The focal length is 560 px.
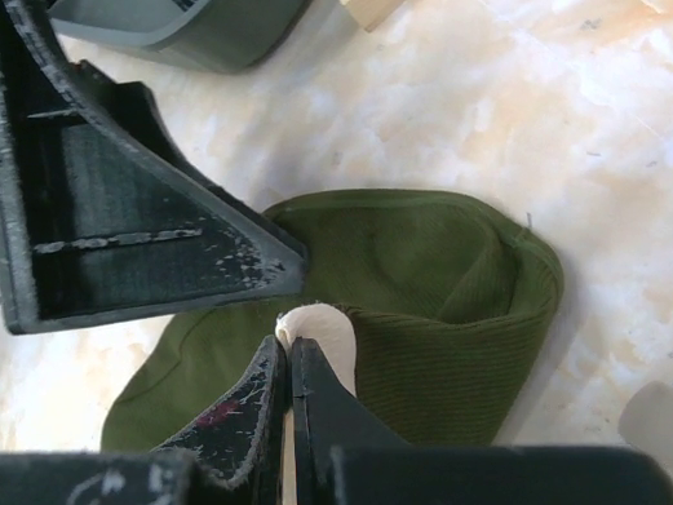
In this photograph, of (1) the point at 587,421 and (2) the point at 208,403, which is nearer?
(1) the point at 587,421

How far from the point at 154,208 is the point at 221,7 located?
0.540 ft

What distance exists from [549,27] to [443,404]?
161mm

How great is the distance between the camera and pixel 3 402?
405mm

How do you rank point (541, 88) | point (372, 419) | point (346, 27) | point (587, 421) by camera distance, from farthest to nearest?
point (346, 27) > point (541, 88) > point (587, 421) > point (372, 419)

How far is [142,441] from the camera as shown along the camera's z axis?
284mm

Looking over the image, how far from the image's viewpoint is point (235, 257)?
17.3 cm

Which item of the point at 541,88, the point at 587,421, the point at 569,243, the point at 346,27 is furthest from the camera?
the point at 346,27

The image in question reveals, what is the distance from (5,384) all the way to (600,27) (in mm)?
446

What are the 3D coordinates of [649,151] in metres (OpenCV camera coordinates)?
(0.108, -0.035, 0.199)

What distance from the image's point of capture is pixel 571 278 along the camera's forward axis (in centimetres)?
20.0

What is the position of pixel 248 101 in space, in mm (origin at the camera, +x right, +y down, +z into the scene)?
(-54, -92, 341)

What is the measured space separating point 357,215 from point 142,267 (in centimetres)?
11.4

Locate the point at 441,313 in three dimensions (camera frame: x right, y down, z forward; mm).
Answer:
(40, 23, 215)

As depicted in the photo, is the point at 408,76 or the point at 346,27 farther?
the point at 346,27

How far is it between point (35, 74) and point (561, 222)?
18.2 cm

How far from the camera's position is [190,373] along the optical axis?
0.937ft

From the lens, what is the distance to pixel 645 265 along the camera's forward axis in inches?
7.38

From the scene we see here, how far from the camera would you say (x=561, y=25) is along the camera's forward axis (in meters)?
0.234

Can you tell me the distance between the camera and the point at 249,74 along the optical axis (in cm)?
34.9

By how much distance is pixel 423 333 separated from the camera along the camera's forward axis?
18.3 cm

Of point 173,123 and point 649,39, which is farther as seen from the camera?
point 173,123

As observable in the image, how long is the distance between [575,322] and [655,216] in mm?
44
